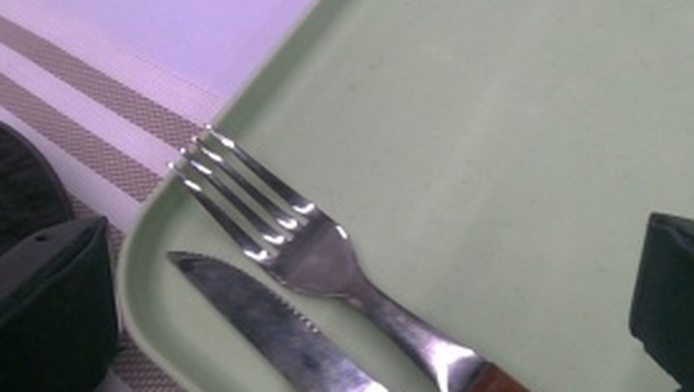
Input: Depth of point 614,121 from the viewer? Answer in a sentence.
Output: Along the camera's viewing axis, point 614,121 is 6.5 inches out.
Input: Depth of point 267,275 from the viewer? Answer in a sentence.
Output: Along the camera's viewing axis, point 267,275 is 6.3 inches out.
Input: Depth of point 423,16 from the viewer? Answer in a sentence.
Output: Along the camera's viewing axis, point 423,16 is 7.6 inches out.
Input: Depth of point 393,69 from the viewer? Answer in a sentence.
Output: Along the camera's viewing axis, point 393,69 is 7.3 inches out.
Input: Depth of point 672,292 from the viewer? Answer in a sentence.
Output: Along the camera's viewing axis, point 672,292 is 3.3 inches out.
Input: Depth of point 302,23 from the viewer? Answer in a sentence.
Output: Along the camera's viewing axis, point 302,23 is 7.4 inches out.
